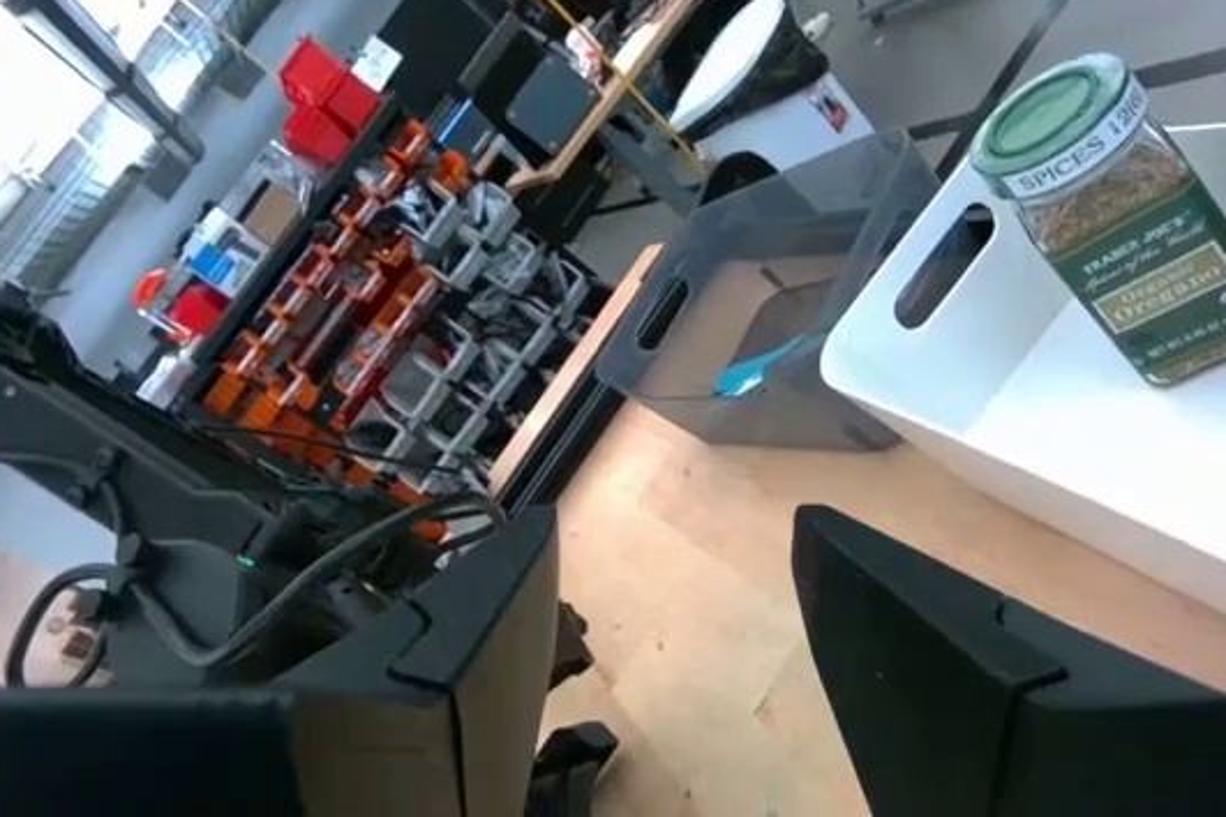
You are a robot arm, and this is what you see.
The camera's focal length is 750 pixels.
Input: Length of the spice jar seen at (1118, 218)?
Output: 4.4 inches.
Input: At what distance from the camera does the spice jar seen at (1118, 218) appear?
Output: 8.5 inches.
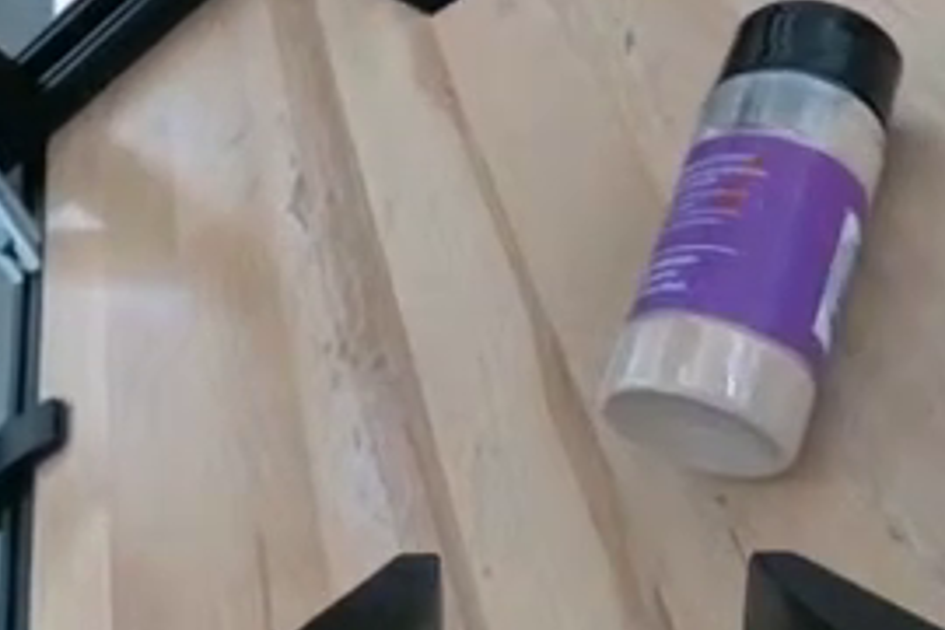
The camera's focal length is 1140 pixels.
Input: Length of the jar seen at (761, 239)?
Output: 4.6 inches.
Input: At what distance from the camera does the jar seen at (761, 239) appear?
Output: 9.9 inches.
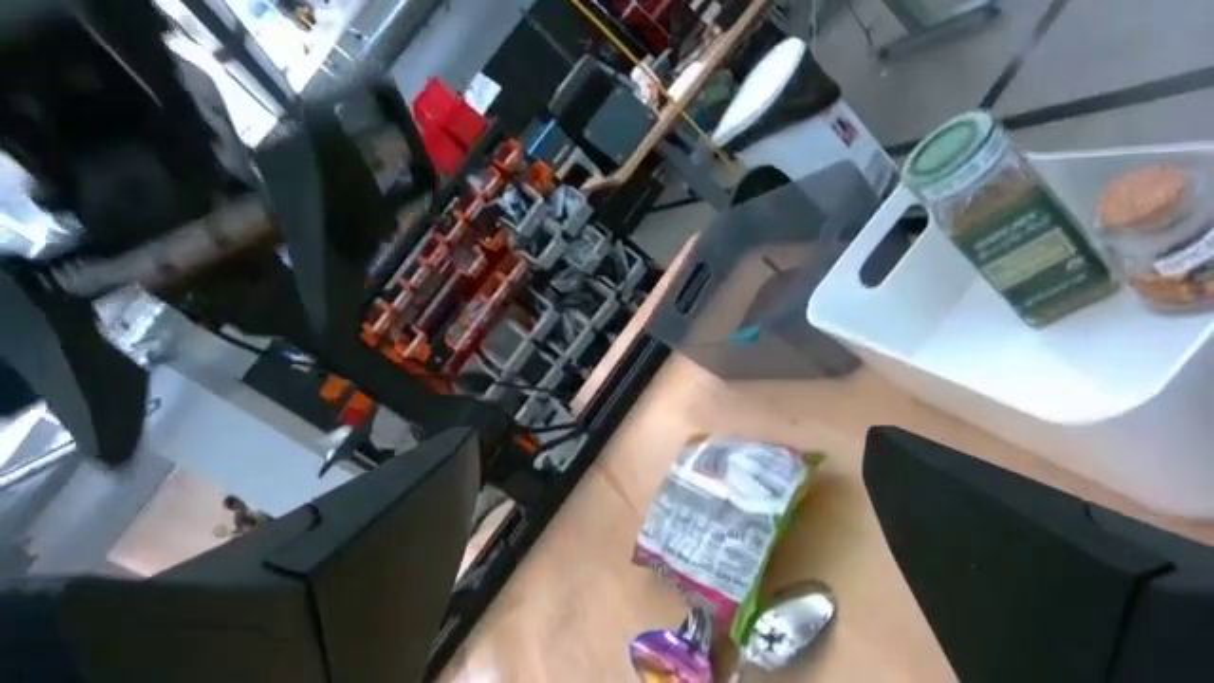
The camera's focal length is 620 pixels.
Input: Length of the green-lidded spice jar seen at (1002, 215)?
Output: 4.4 inches.
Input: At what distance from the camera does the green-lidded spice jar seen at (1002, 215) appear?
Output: 10.9 inches.
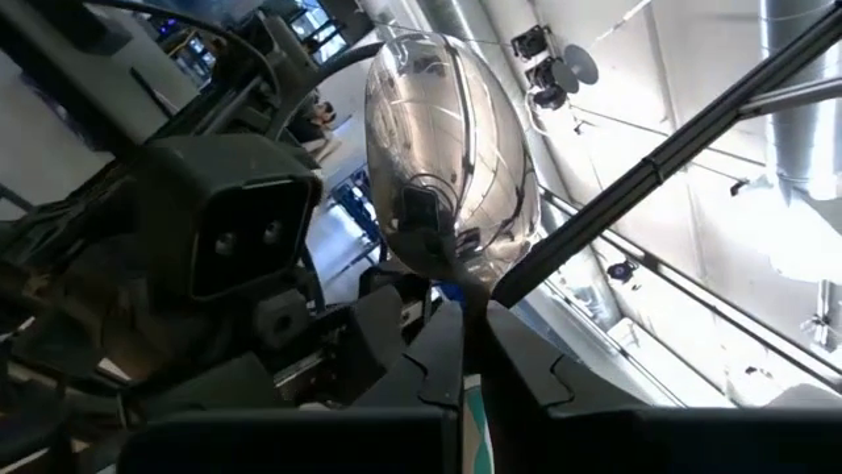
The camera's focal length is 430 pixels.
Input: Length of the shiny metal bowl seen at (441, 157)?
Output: 2.6 inches.
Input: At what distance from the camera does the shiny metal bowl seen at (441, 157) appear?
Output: 4.1 inches.
